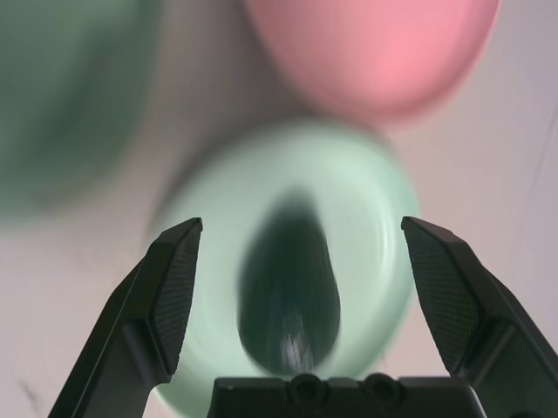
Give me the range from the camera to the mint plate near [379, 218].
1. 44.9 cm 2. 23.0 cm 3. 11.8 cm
2. 23.0 cm
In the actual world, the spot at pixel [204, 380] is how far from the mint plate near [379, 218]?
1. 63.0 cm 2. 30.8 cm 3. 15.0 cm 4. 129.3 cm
3. 15.0 cm
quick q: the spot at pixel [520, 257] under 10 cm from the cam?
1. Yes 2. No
2. No
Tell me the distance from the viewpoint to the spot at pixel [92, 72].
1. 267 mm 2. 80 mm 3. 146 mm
3. 146 mm
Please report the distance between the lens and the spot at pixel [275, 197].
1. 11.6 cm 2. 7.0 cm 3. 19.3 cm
3. 19.3 cm
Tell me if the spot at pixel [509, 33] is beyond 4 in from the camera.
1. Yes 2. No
1. Yes
